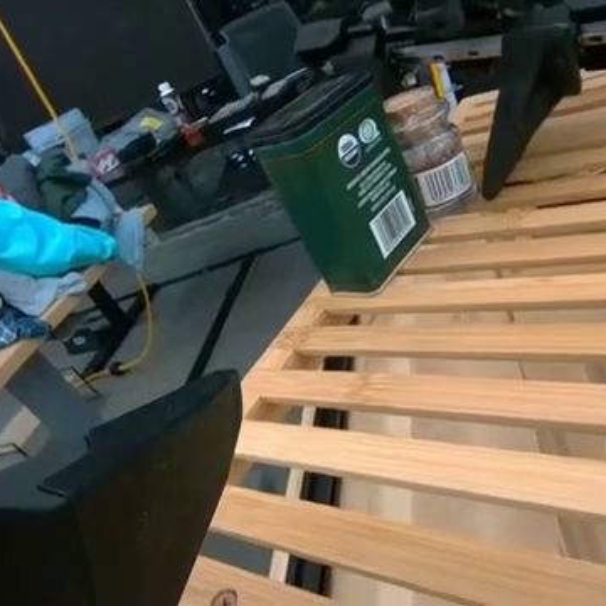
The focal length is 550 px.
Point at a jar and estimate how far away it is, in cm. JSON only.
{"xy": [426, 133], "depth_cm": 26.5}
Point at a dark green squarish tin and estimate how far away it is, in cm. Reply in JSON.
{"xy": [325, 148], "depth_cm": 22.0}
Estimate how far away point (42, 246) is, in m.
1.010
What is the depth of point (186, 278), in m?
2.910
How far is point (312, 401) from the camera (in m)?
0.208
